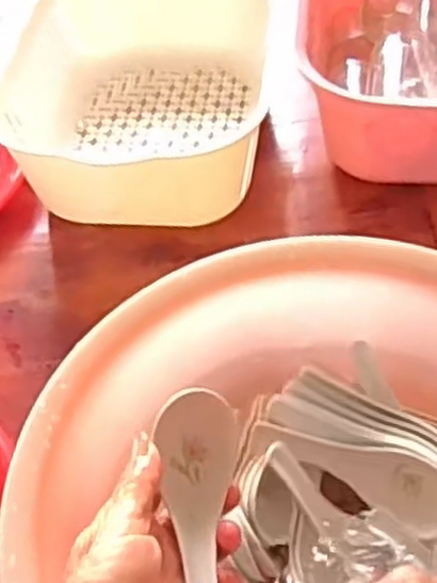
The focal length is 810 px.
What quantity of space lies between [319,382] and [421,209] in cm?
22.3

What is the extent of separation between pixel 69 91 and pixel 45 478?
1.505ft

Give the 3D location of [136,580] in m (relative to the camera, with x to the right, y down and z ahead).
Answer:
(-0.034, 0.123, 0.339)

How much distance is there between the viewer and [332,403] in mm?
489

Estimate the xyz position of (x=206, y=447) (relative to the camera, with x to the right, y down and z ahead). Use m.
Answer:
(-0.006, 0.082, 0.423)

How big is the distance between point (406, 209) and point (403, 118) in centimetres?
8.3

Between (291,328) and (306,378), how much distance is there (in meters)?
0.039

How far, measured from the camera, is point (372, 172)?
2.099 feet

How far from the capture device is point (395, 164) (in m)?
0.630

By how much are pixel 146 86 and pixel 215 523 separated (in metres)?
0.502

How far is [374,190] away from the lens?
0.662 meters

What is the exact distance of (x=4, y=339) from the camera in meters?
0.612

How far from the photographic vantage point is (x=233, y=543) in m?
0.401

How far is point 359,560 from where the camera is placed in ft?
1.463

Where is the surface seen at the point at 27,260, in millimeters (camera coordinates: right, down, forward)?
(-153, -24, 655)

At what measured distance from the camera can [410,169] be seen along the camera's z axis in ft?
2.072

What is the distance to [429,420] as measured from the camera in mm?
500
